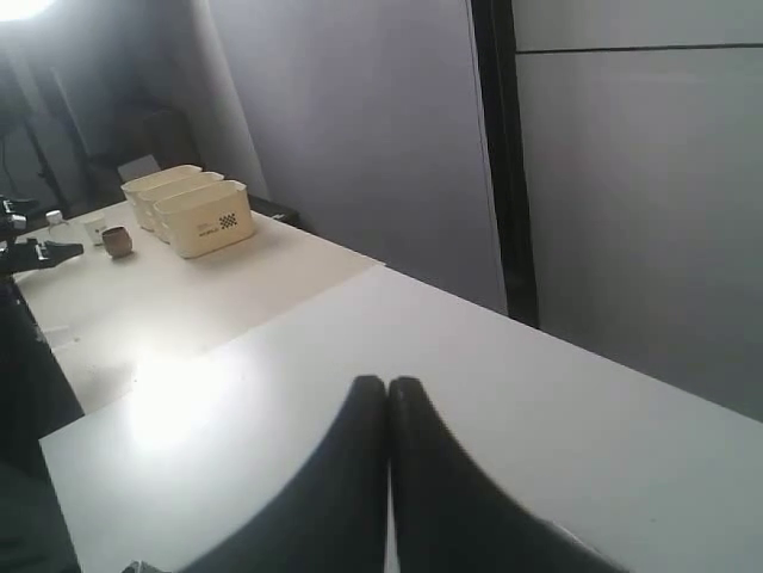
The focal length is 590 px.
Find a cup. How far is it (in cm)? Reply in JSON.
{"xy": [117, 241], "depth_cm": 174.8}
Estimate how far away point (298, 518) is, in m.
0.066
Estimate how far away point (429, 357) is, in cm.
101.9
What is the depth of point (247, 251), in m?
1.643
